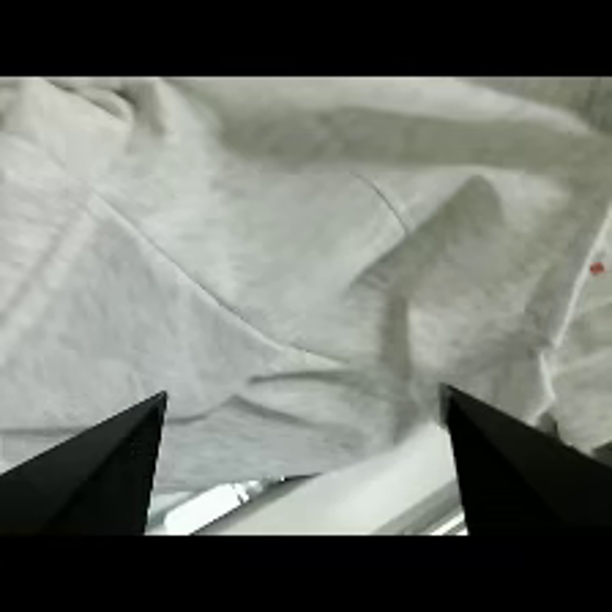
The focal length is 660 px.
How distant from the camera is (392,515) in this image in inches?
17.06

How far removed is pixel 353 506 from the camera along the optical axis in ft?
1.375

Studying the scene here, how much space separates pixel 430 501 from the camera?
443 mm

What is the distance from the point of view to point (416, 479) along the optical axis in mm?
434
